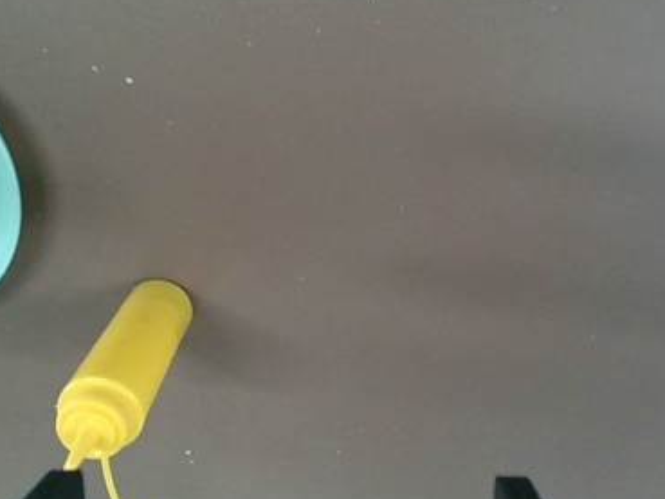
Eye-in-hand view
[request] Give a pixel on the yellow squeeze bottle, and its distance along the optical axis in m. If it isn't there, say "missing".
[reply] (125, 370), 0.39 m
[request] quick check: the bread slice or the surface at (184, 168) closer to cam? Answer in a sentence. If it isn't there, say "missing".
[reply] missing
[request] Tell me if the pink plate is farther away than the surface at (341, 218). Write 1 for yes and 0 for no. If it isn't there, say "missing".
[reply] missing
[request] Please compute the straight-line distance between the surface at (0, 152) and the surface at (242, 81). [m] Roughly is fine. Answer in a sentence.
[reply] The straight-line distance between the surface at (0, 152) and the surface at (242, 81) is 0.16 m.
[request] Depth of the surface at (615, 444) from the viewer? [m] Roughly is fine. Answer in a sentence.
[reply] The surface at (615, 444) is at a depth of 0.55 m.
